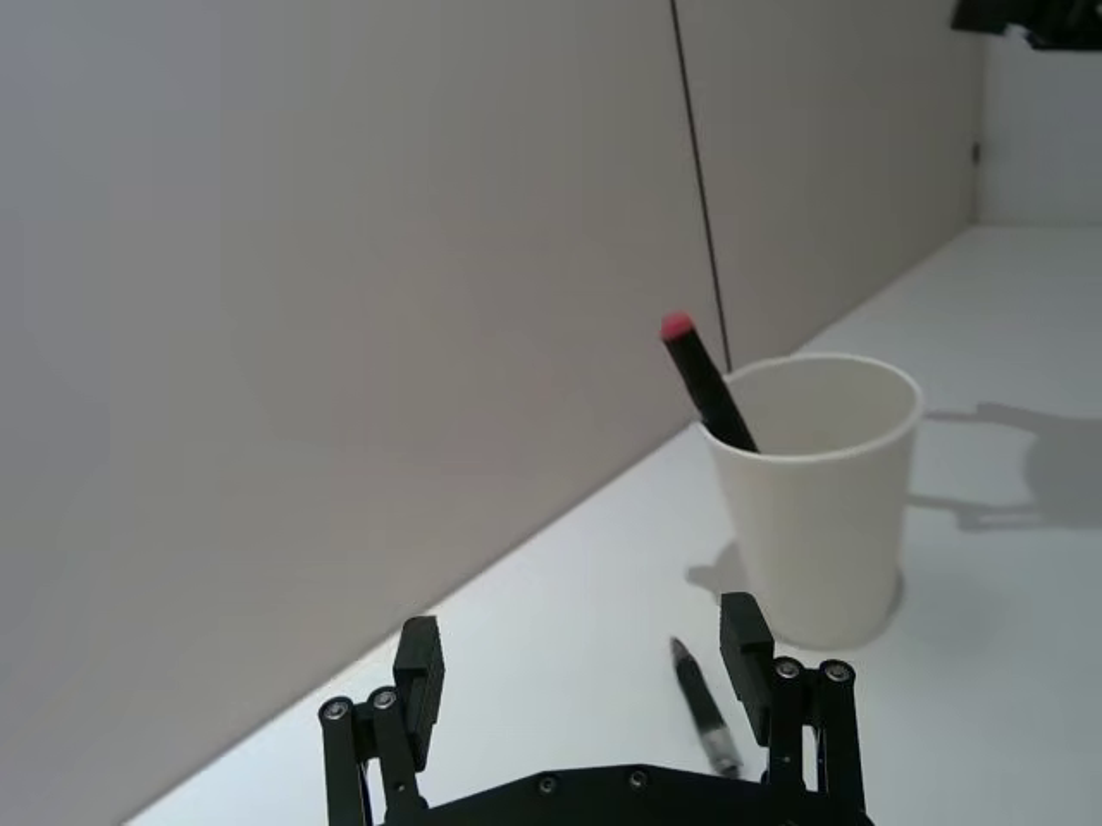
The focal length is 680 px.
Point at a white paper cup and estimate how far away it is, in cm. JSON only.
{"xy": [817, 503], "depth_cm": 25.7}
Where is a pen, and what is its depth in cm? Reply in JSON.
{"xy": [720, 417], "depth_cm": 28.0}
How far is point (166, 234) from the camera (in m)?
0.271
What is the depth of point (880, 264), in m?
0.631
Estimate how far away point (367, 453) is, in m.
0.346
